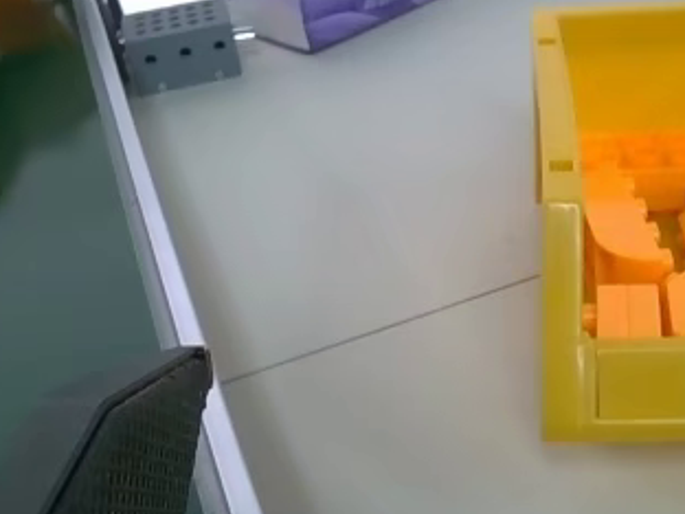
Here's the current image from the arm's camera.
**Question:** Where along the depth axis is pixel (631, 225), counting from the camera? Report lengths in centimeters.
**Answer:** 28.0 centimeters

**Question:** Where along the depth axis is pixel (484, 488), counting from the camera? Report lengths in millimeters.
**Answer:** 242 millimeters

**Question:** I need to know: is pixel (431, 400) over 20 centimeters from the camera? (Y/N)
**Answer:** Y

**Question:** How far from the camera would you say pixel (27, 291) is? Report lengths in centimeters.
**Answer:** 23.3 centimeters

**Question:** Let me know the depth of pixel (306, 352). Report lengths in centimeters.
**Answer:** 30.5 centimeters

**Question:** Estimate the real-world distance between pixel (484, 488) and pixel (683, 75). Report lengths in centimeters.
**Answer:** 18.2 centimeters

